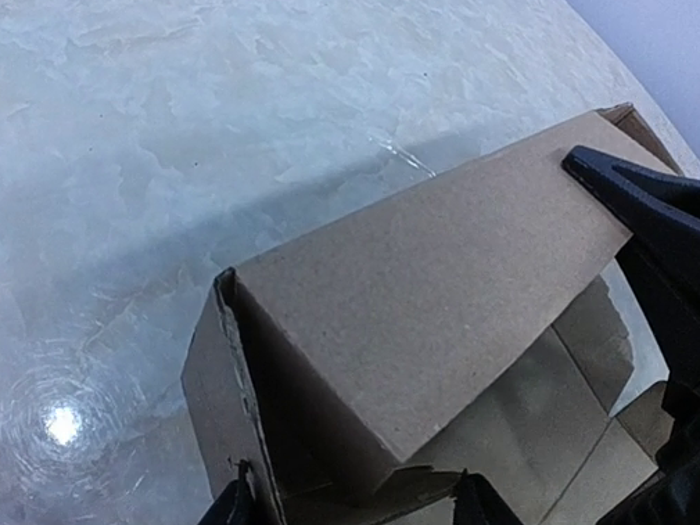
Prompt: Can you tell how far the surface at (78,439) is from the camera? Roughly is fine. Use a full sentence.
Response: The range from the camera to the surface at (78,439) is 14 centimeters.

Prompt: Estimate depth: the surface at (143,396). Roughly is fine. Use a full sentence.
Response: From where the picture was taken, the surface at (143,396) is about 16 centimeters away.

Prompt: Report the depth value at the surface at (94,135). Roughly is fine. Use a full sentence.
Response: The estimated depth of the surface at (94,135) from the camera is 20 centimeters.

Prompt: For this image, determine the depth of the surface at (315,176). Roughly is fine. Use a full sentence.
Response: Along the camera's viewing axis, the surface at (315,176) is 24 centimeters out.

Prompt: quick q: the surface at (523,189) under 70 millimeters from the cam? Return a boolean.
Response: False

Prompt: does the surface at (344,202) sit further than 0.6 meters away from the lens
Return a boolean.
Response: False

